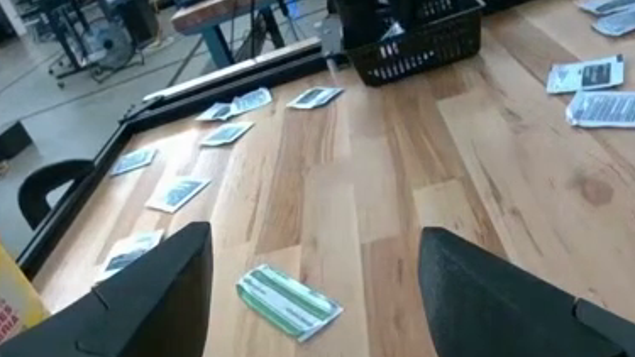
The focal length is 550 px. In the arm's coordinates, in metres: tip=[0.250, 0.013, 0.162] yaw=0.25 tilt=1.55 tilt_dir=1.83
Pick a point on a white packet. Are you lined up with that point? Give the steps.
White packet: pixel (598, 110)
Spot straight below the gripper: below the picture
Gap right in the picture ~ 0.206 m
Gap up in the picture ~ 0.330 m
Picture right, in the arm's axes = (cos(yaw), sin(yaw)) = (cos(0.25), sin(0.25)) = (0.969, 0.247)
Picture up, in the arm's axes = (-sin(yaw), cos(yaw)) = (-0.247, 0.969)
Move = gap right * picture right + gap up * picture up = 0.206 * (0.969, 0.247) + 0.330 * (-0.247, 0.969) = (0.118, 0.371) m
Target = tip + move = (0.250, 0.013) + (0.118, 0.371) = (0.368, 0.384) m
Length of the move = sqrt(0.118**2 + 0.371**2) = 0.389 m
Lined up (within 0.02 m)? 0.389 >= 0.02, so no
